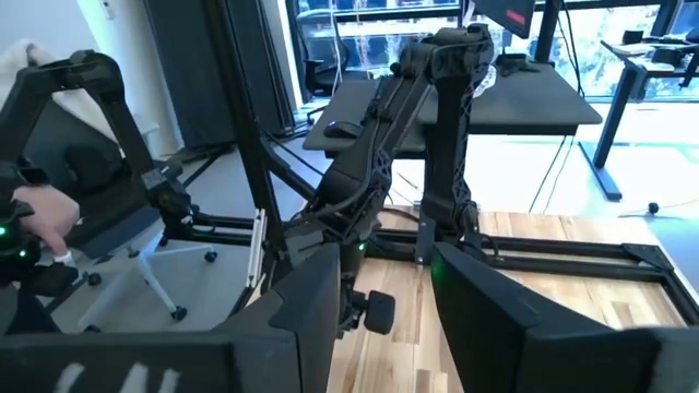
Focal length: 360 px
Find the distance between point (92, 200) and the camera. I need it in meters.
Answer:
1.517 meters
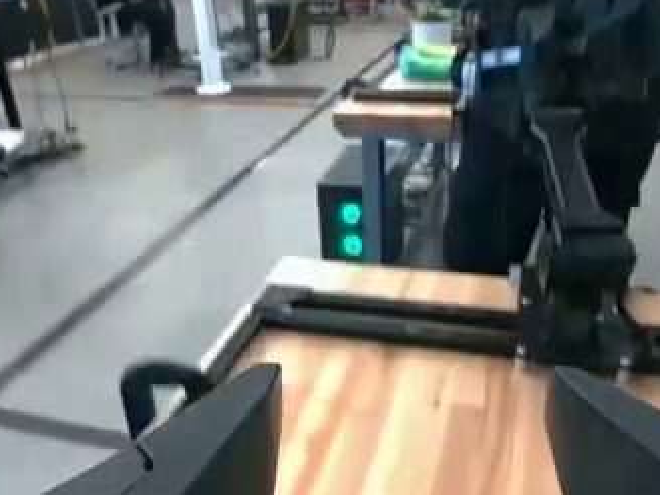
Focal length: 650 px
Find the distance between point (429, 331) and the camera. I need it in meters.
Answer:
0.754 meters
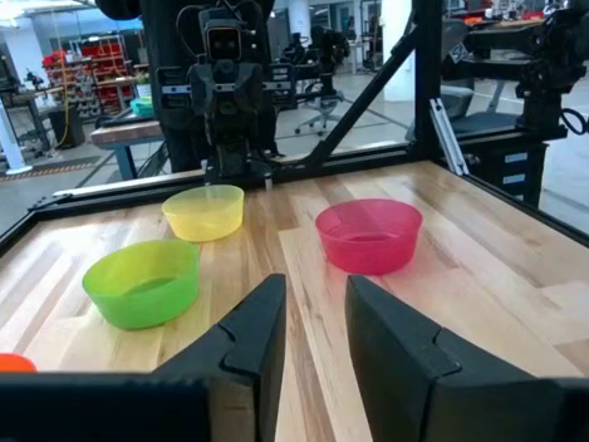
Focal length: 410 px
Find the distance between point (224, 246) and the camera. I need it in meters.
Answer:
0.539 meters
